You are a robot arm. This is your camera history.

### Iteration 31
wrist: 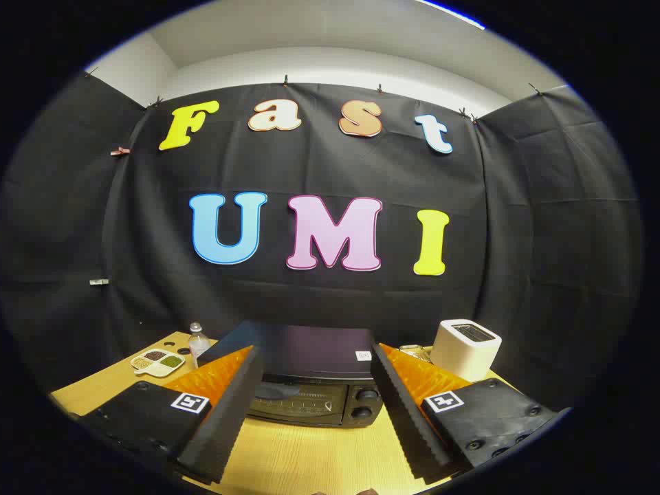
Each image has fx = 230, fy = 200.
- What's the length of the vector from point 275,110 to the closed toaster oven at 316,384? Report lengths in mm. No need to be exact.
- Approximately 1155 mm.
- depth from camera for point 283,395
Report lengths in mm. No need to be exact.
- The depth is 259 mm.

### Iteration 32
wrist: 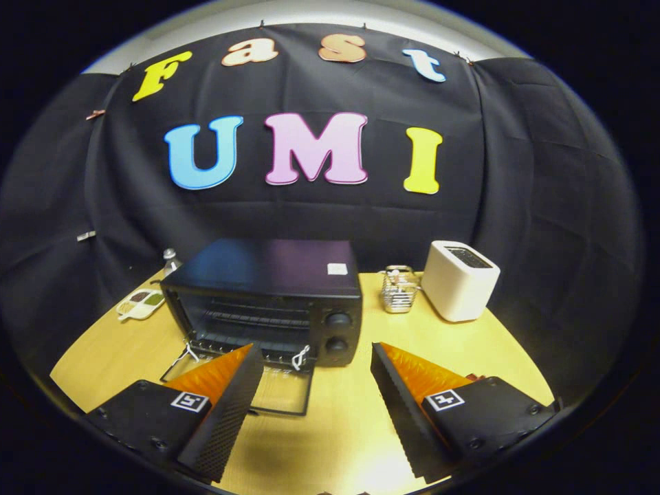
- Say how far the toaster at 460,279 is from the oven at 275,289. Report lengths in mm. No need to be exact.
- Estimated: 384 mm.
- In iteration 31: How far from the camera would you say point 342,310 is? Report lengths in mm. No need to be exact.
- Somewhere near 842 mm.
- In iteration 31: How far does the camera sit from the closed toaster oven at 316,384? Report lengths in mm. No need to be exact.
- Around 285 mm.

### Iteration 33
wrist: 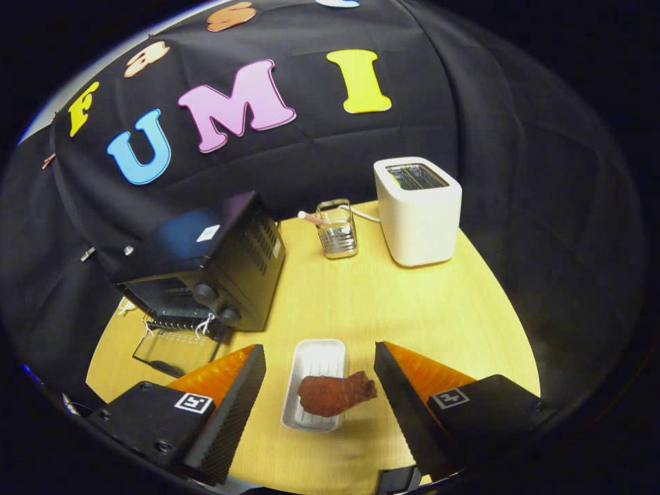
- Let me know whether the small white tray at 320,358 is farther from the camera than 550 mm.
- No.
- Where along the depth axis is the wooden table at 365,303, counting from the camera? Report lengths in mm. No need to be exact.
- Maybe 360 mm.
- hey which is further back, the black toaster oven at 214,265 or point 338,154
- Point 338,154 is more distant.
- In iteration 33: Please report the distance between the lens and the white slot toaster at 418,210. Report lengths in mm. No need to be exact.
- Approximately 306 mm.

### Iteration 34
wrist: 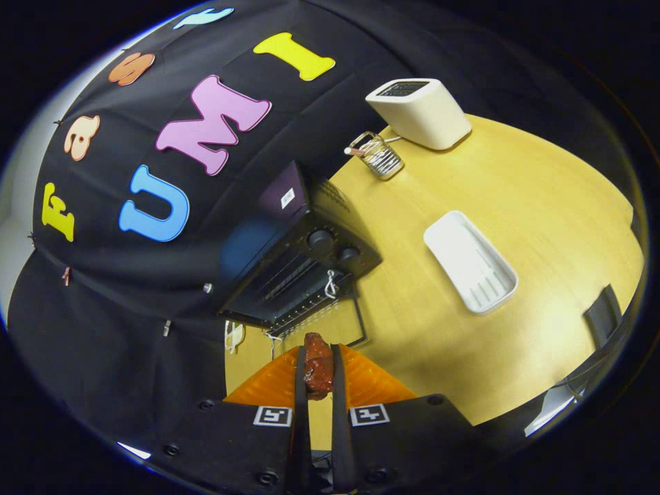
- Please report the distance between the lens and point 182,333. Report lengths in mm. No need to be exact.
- Close to 818 mm.
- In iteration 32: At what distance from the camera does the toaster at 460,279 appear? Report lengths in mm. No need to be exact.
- I'd estimate 430 mm.
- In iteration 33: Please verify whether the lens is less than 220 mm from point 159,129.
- No.
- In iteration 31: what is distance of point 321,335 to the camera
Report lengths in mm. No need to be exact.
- Depth: 454 mm.
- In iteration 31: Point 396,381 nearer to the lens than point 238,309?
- Yes.
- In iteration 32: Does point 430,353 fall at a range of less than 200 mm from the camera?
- No.
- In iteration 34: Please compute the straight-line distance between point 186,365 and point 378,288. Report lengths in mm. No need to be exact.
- About 938 mm.
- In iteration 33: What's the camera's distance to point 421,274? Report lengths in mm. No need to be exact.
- The depth is 376 mm.
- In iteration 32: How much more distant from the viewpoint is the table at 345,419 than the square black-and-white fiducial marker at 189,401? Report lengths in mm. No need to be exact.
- The table at 345,419 sits 184 mm further back.
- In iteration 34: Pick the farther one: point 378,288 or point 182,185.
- I'd go with point 182,185.
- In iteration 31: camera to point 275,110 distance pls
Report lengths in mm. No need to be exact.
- About 851 mm from the camera.
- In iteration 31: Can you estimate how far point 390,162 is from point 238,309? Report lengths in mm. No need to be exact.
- They're about 945 mm apart.
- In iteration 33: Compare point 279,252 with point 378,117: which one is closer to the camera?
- I'd say point 279,252.
